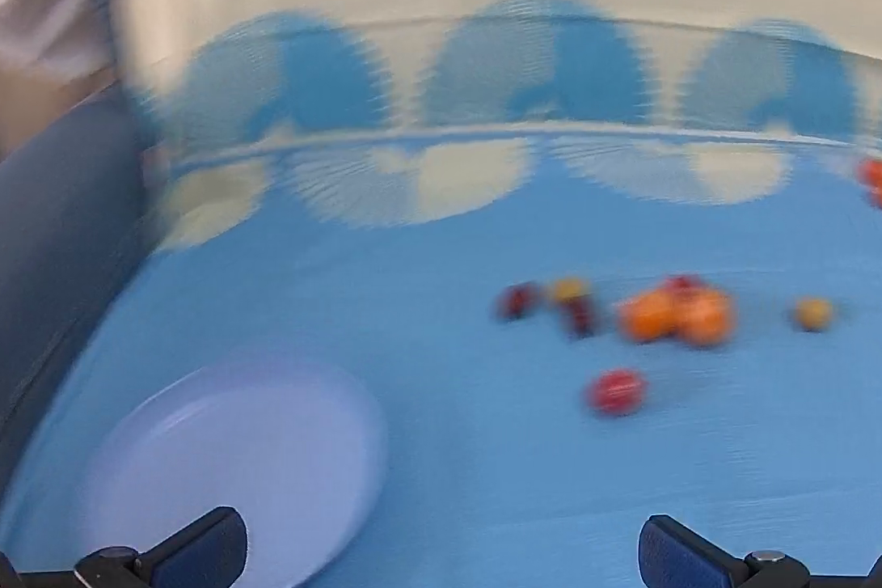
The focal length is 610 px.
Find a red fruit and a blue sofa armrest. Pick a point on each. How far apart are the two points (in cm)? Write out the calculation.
Red fruit: pixel (617, 392), depth ≈ 40.9 cm
Blue sofa armrest: pixel (24, 264), depth ≈ 44.3 cm
Difference in the image plane ≈ 51.0 cm
Depth difference = 44.3 - 40.9 = 3.4 cm
Straight-line distance = sqrt(difference in the image plane^2 + depth difference^2) = sqrt(51.0^2 + 3.4^2) = 51.1 cm
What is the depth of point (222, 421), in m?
0.421
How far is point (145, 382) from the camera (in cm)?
48.5
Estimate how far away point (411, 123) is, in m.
0.656
